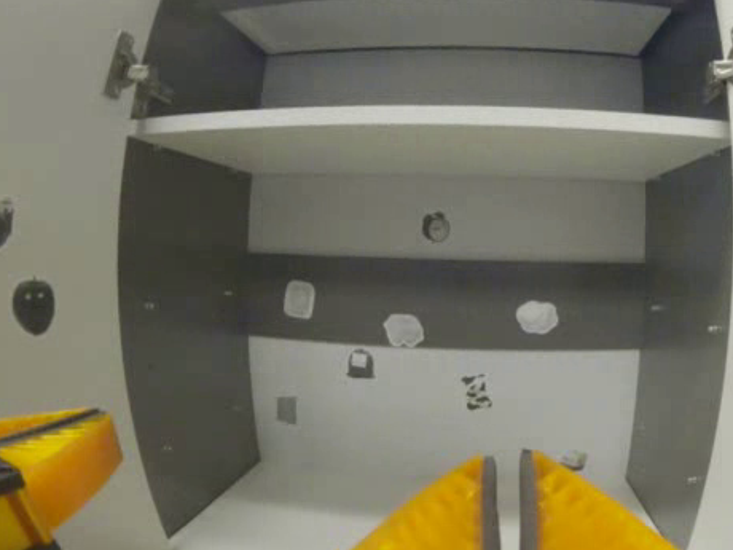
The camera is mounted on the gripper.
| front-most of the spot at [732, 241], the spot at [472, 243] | the spot at [732, 241] |
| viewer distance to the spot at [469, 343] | 25.6 inches |
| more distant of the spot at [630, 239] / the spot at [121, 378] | the spot at [630, 239] |
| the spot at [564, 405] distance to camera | 24.7 inches |
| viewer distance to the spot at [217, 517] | 22.3 inches |
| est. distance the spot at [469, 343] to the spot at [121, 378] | 16.8 inches |
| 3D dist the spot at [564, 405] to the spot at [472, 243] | 11.0 inches |
